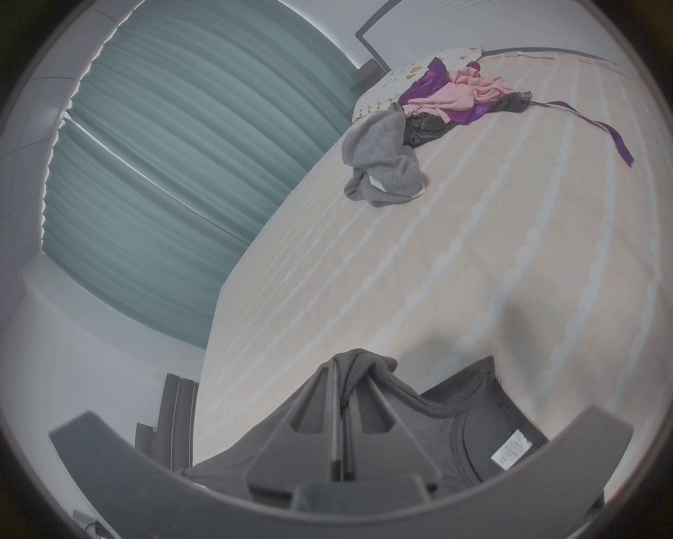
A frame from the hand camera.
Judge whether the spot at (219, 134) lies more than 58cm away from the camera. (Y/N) Y
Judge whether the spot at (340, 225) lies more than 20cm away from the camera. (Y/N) Y
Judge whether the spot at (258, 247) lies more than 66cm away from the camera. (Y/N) Y
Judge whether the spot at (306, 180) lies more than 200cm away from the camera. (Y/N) N
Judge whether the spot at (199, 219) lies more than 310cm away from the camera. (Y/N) N
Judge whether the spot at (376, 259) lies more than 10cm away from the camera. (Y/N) Y
